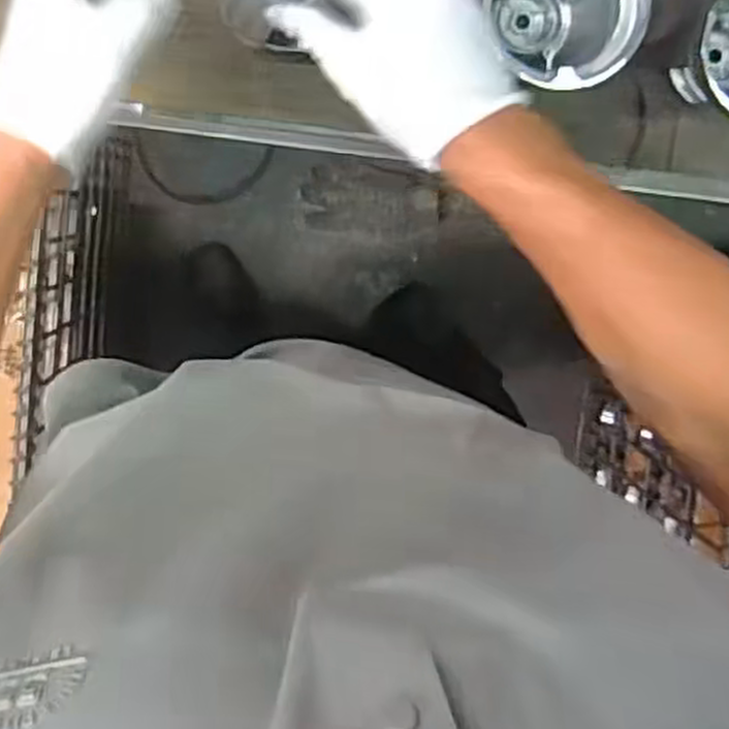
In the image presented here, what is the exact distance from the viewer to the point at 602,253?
1.265ft

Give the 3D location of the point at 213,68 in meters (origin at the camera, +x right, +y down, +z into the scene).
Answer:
(-0.101, -0.199, 0.520)

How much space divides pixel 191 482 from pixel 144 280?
1.021 metres

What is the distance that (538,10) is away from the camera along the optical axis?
0.517 metres

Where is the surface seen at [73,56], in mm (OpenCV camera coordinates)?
(-136, -145, 354)

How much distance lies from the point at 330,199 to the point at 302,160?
3.13 inches

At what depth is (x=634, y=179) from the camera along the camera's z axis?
1.881 ft

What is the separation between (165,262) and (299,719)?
1.149 metres

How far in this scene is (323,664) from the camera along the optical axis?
0.222 meters

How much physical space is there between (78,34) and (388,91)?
153 millimetres

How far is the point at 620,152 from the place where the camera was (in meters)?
0.564

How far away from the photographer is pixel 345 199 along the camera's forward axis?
1322 millimetres

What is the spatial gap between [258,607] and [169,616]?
27mm

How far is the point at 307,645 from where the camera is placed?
0.228m

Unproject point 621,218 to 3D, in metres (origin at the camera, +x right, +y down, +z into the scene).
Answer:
(0.111, -0.068, 0.381)

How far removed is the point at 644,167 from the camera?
0.571 meters

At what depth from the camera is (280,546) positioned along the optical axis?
285mm

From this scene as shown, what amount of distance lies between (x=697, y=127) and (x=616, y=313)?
237 mm
